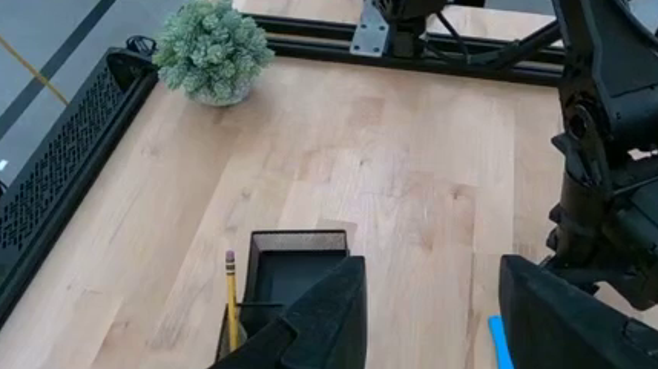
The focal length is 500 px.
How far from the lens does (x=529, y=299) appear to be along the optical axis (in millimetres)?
83

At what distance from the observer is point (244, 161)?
68.2 centimetres

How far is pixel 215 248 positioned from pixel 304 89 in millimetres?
283

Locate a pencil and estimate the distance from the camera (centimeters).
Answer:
(232,294), 45.1 centimeters

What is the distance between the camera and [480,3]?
1068mm

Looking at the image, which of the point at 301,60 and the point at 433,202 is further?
the point at 301,60

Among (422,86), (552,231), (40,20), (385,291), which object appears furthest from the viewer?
(40,20)

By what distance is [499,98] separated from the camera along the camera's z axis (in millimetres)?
717

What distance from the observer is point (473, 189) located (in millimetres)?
627

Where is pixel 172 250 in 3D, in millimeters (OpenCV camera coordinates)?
(-181, 78, 608)

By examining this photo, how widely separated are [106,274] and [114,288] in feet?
0.072

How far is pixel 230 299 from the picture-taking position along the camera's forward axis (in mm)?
447

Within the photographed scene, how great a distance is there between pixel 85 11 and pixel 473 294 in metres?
2.377

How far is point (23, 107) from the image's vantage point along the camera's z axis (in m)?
1.999

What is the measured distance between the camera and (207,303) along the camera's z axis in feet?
1.852

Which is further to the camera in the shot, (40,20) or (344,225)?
(40,20)

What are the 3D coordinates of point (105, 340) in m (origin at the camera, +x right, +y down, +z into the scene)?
(-0.232, 0.164, 0.549)

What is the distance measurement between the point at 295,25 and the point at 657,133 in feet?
2.004
